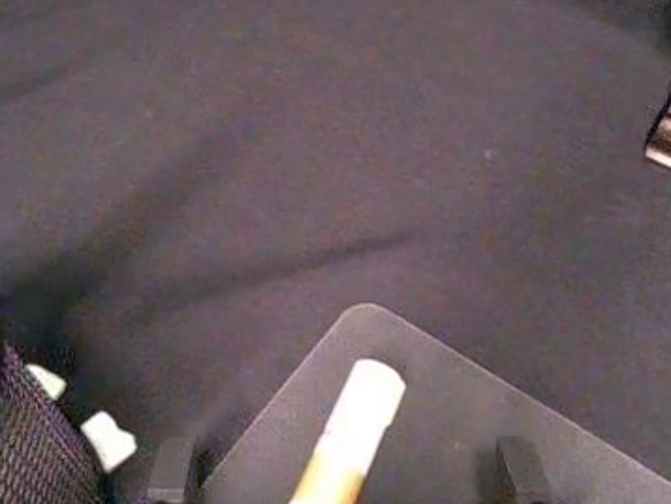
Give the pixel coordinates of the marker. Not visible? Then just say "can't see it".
x=320, y=489
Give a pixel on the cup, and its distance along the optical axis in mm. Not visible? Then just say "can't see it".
can't see it
